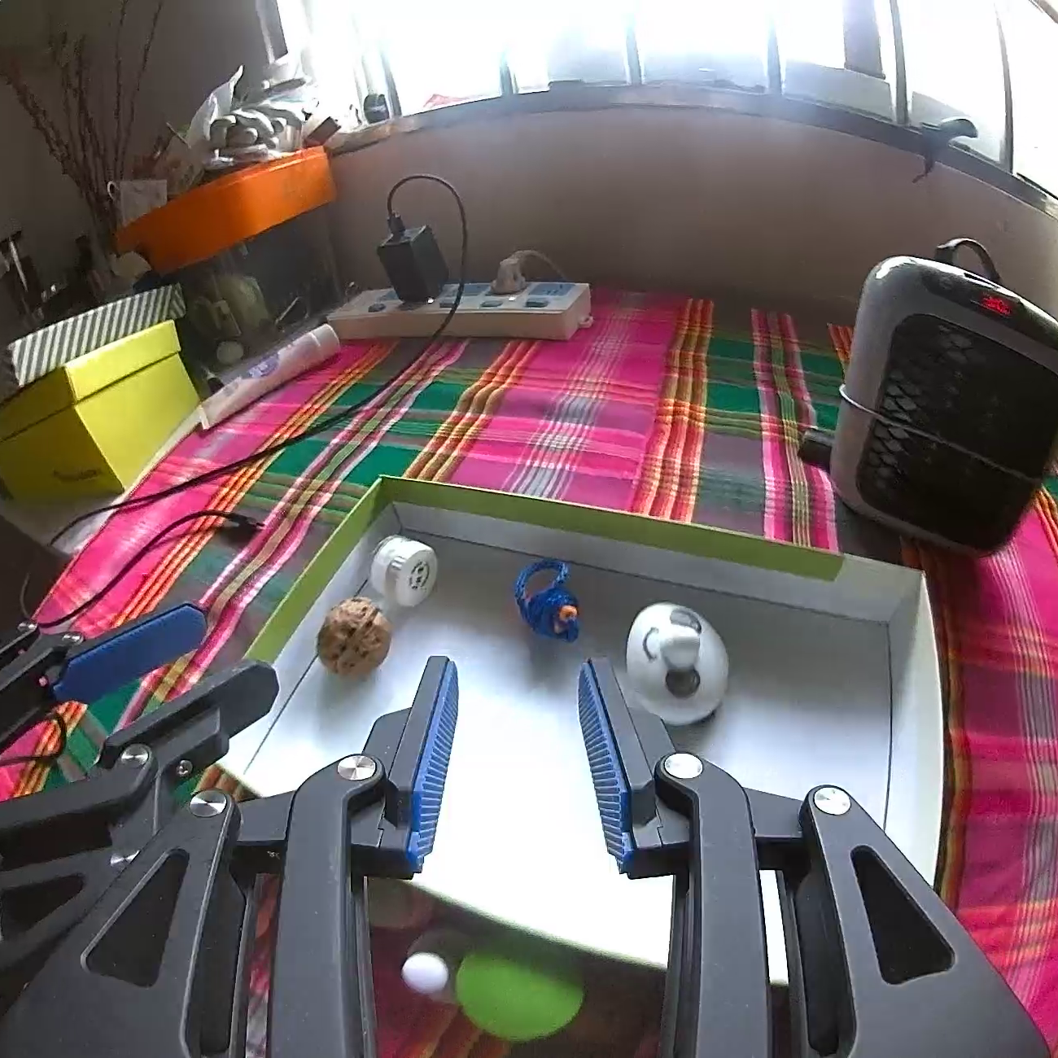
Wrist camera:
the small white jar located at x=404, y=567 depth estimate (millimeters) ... 199
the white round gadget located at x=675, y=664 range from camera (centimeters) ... 15.7
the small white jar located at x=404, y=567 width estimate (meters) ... 0.029
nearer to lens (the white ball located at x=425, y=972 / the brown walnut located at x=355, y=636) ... white ball
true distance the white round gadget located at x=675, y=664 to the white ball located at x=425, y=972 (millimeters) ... 123
